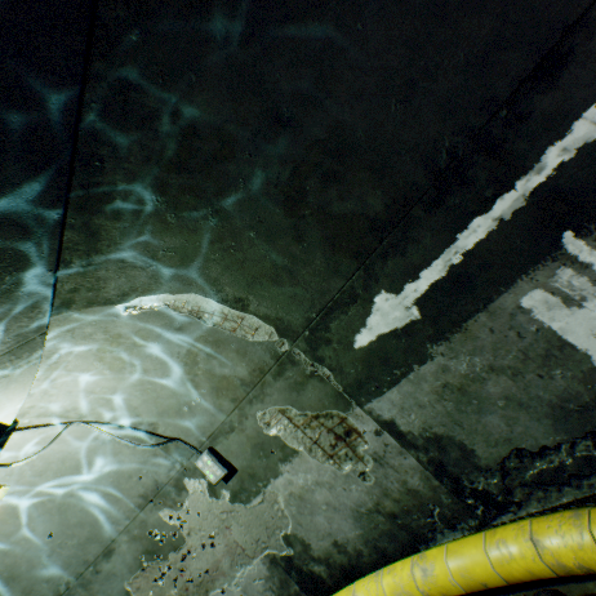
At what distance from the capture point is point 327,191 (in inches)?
125

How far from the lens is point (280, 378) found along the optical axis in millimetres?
4754

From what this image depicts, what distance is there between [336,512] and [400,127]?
447 cm

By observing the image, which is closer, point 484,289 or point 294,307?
point 484,289

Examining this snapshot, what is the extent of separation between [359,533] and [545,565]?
2.16 m

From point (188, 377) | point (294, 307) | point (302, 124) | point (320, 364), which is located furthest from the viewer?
point (188, 377)

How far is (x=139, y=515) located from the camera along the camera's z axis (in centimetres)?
586

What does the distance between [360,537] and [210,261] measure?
3.83 meters

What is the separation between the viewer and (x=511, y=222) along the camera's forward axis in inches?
116

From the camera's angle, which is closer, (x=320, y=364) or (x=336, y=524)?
(x=320, y=364)

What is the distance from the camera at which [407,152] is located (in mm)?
2902

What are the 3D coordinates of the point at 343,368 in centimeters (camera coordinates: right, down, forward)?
(44, 70, 430)

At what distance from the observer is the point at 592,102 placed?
245cm

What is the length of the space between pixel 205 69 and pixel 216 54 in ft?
0.32

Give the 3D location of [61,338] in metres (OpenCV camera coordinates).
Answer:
(-2.23, 0.38, 3.71)

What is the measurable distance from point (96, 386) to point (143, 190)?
2877mm

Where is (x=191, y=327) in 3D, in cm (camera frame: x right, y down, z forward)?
(-115, 30, 436)

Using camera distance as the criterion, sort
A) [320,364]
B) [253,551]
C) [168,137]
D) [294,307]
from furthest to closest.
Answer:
[253,551] → [320,364] → [294,307] → [168,137]

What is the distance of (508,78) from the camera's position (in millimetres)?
2503

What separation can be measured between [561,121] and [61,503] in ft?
22.1

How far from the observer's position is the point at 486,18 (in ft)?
7.64

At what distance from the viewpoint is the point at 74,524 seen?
18.3 ft

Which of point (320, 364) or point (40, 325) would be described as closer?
point (40, 325)
